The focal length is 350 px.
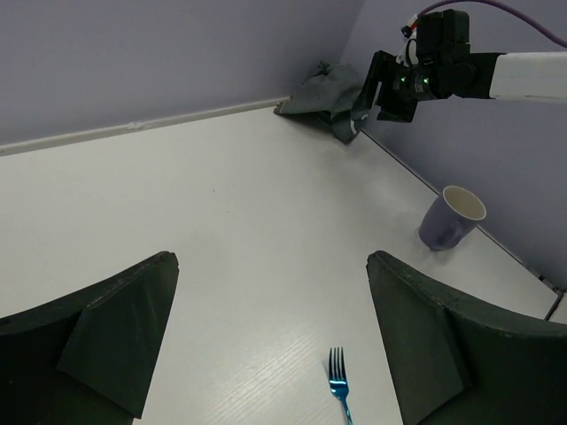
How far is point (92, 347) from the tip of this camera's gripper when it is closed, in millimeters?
78

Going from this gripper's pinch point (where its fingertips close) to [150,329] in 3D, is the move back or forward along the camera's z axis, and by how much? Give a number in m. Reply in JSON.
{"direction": "back", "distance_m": 0.029}

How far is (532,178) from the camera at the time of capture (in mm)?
680

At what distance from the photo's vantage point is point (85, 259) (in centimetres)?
44.3

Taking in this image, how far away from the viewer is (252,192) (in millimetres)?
619

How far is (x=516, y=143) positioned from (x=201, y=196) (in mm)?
617

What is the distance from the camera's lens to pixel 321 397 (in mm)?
415

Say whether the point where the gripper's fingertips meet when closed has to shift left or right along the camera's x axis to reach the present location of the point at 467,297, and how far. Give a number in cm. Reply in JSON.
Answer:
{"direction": "right", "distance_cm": 5.5}

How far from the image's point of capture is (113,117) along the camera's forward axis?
0.63 m

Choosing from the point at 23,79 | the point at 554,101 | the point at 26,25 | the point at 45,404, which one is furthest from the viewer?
the point at 23,79

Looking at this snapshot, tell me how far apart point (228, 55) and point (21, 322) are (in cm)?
71.1

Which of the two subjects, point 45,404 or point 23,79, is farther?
point 23,79

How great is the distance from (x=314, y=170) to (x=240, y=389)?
451 mm

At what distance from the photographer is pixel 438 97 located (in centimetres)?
53.2

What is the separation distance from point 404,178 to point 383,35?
1.122ft

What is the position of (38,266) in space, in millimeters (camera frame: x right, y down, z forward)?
(-304, 61, 421)

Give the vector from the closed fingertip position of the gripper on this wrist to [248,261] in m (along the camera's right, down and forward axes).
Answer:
(-0.050, 0.049, 0.364)

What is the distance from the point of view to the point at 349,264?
56.7 centimetres

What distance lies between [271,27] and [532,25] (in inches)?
18.67

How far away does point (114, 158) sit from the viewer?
23.06 inches

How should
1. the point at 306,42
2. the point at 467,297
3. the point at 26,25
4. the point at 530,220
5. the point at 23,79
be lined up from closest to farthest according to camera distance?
1. the point at 467,297
2. the point at 26,25
3. the point at 23,79
4. the point at 530,220
5. the point at 306,42

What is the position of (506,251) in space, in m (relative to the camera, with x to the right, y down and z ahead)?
(0.462, 0.070, 0.720)

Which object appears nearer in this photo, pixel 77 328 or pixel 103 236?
pixel 77 328

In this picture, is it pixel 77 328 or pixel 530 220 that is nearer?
pixel 77 328

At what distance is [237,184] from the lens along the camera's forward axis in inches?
24.46

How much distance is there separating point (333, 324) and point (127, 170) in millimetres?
411

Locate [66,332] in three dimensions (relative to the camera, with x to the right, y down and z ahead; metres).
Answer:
(-0.048, 0.025, 0.076)
